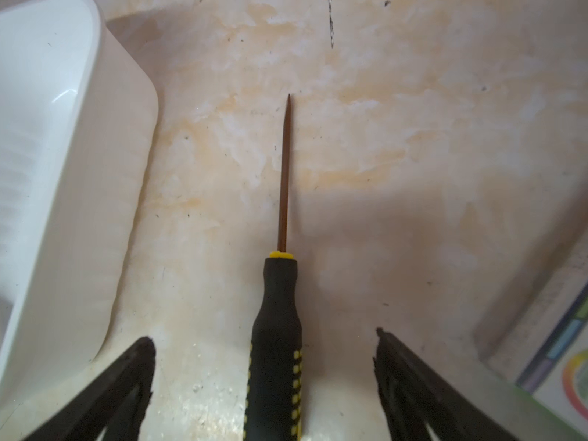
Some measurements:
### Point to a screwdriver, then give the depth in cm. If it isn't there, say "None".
(277,298), 12.6 centimetres

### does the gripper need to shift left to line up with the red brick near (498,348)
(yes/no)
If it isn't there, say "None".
None

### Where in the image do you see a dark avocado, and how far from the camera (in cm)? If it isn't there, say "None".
None

